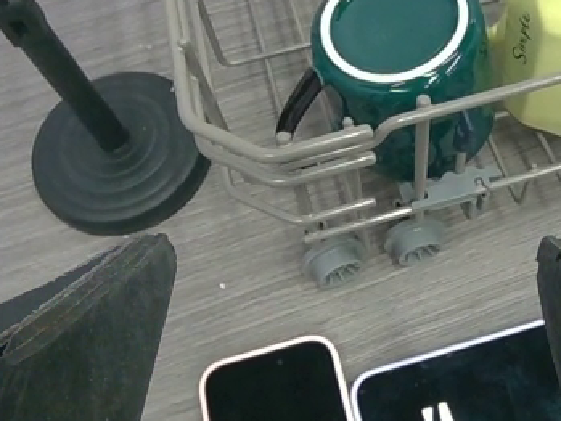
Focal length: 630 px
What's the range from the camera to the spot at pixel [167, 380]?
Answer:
roughly 35.8 centimeters
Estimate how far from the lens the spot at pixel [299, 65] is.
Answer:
roughly 42.4 centimeters
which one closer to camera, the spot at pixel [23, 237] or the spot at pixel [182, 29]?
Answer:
the spot at pixel [182, 29]
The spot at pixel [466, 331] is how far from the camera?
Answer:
roughly 34.2 centimeters
